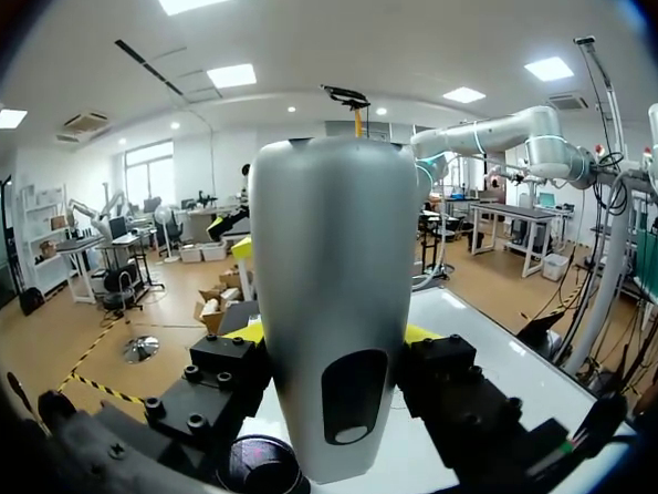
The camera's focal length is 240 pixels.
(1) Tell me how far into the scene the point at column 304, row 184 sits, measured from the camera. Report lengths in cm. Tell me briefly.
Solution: Approximately 6 cm.
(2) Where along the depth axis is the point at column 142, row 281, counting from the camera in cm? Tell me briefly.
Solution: Somewhere near 232 cm.
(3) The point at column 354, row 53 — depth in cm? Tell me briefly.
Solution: Close to 205 cm.
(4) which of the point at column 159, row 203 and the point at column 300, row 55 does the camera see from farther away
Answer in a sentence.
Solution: The point at column 159, row 203 is further.
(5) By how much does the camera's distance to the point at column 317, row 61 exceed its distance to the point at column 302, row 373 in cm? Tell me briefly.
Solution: 216 cm more distance.
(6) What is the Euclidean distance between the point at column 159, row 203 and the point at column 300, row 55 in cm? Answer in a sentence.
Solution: It comes to 435 cm.
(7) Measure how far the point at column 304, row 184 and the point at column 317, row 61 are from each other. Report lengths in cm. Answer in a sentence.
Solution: I get 315 cm.
